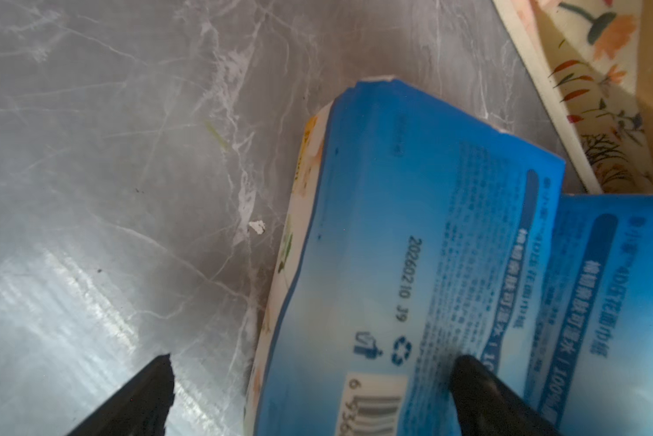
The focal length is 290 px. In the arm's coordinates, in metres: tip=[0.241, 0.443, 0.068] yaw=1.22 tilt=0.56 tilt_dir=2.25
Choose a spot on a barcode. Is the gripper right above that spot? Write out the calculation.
Barcode: at (373, 393)
Where the gripper would land: (316, 373)
Offset right in the picture ≈ 0.009 m
Offset up in the picture ≈ 0.005 m, ignoring height (the point only appears below the landing spot because of the viewpoint)
Picture right, in the arm's axes = (cos(yaw), sin(yaw)) = (cos(1.22), sin(1.22)) = (0.344, 0.939)
Picture up, in the arm's axes = (-sin(yaw), cos(yaw)) = (-0.939, 0.344)
Move = offset right × picture right + offset up × picture up = 0.009 × (0.344, 0.939) + 0.005 × (-0.939, 0.344) = (-0.002, 0.010) m
New position = tip + move = (0.241, 0.443) + (-0.002, 0.010) = (0.239, 0.453) m
Length of the move = √((-0.002)² + 0.010²) = 0.010 m
Lined up (within 0.02 m)? 0.010 < 0.02, so yes
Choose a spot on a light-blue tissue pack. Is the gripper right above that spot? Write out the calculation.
Light-blue tissue pack: at (414, 253)
Where the gripper would land: (316, 373)
Offset right in the picture ≈ 0.020 m
Offset up in the picture ≈ 0.038 m
Picture right, in the arm's axes = (cos(yaw), sin(yaw)) = (cos(1.22), sin(1.22)) = (0.344, 0.939)
Picture up, in the arm's axes = (-sin(yaw), cos(yaw)) = (-0.939, 0.344)
Move = offset right × picture right + offset up × picture up = 0.020 × (0.344, 0.939) + 0.038 × (-0.939, 0.344) = (-0.029, 0.032) m
New position = tip + move = (0.241, 0.443) + (-0.029, 0.032) = (0.212, 0.475) m
Length of the move = √((-0.029)² + 0.032²) = 0.043 m
Lined up (within 0.02 m)? 0.043 ≥ 0.02, so no
